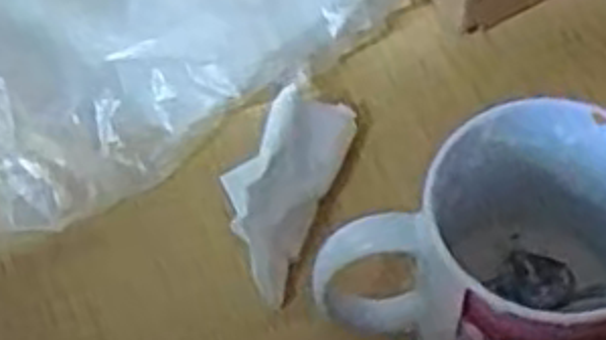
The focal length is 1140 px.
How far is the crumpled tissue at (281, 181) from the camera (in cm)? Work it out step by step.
Edges: (344, 103), (260, 296)
Physical size ≈ 8.4 cm
Size in pixels = sqrt((344 - 260)^2 + (296 - 103)^2) = 210 px
Depth = focal length * physical size / size in pixels = 1140 * 8.4 / 210 = 45.6 cm
